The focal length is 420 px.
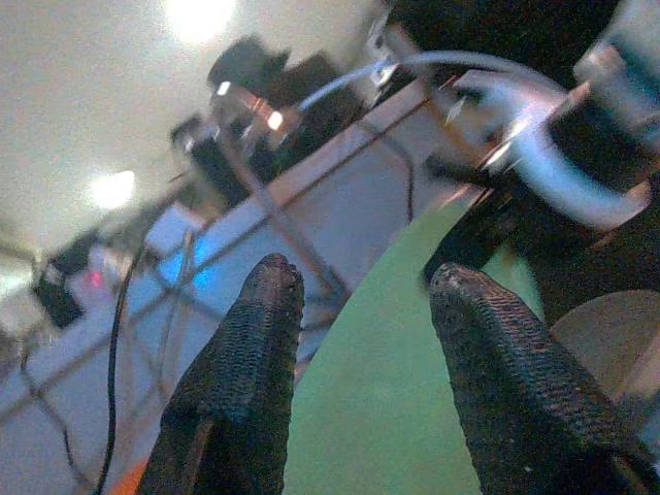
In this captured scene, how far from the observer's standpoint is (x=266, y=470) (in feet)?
0.21

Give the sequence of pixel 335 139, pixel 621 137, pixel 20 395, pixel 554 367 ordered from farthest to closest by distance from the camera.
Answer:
1. pixel 335 139
2. pixel 20 395
3. pixel 621 137
4. pixel 554 367

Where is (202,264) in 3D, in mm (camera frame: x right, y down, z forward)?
(-172, 16, 566)

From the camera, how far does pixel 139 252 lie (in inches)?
21.87

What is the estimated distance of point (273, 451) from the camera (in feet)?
0.22

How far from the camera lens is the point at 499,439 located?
0.220 feet

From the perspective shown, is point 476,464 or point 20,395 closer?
point 476,464

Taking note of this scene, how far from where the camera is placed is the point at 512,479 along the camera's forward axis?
65 millimetres

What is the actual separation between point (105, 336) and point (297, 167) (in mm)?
341

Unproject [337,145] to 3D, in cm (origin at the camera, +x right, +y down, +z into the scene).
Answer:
(1.3, -16.3, 63.5)

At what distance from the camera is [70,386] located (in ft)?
1.68

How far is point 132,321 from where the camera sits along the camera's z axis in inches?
21.23

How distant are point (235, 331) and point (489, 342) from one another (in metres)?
0.04

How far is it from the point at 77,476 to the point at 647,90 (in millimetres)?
620

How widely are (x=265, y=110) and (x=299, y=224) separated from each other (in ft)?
0.77

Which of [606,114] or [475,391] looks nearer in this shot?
[475,391]

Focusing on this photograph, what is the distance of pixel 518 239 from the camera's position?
0.19 meters

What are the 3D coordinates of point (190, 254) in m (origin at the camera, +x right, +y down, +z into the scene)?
(-0.184, 0.002, 0.552)

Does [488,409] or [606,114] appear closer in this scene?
[488,409]

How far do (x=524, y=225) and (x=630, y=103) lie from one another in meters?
0.06

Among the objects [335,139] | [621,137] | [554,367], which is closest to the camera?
[554,367]

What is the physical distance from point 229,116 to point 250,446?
1.529 feet

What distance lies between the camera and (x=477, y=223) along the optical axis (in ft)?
0.68
